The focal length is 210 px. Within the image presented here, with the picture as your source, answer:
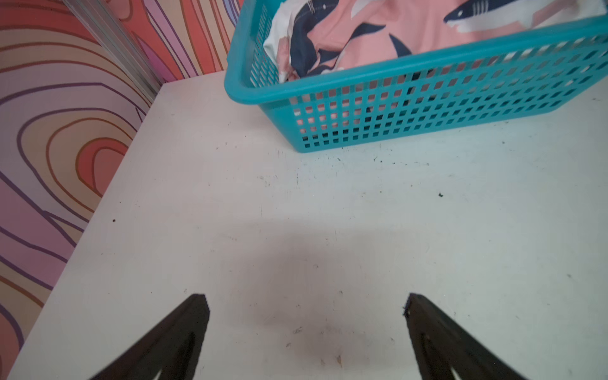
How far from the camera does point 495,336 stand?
0.14 meters

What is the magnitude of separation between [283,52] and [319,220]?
0.18 metres

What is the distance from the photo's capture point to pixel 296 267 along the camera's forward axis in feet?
0.63

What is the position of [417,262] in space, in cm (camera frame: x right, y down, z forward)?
(9.4, 5.9, 17.6)

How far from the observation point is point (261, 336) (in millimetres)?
172

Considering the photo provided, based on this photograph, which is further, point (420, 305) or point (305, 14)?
point (305, 14)

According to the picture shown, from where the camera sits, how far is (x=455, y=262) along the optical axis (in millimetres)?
170

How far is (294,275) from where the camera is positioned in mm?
190

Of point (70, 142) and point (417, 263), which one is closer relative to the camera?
point (417, 263)

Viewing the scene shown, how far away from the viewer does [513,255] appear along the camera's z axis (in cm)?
16.5

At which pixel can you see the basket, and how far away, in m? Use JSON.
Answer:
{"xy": [427, 99], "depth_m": 0.192}

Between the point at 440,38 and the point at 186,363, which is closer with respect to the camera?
the point at 186,363

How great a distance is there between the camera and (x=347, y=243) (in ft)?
0.64

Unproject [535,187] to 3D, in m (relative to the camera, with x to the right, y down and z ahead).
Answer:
(0.205, 0.001, 0.188)

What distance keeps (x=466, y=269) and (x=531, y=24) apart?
182 mm

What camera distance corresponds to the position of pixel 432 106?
201 millimetres

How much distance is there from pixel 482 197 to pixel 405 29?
0.15m

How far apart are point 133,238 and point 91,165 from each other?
0.457ft

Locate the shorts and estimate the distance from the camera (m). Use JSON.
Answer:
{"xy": [361, 36], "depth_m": 0.183}
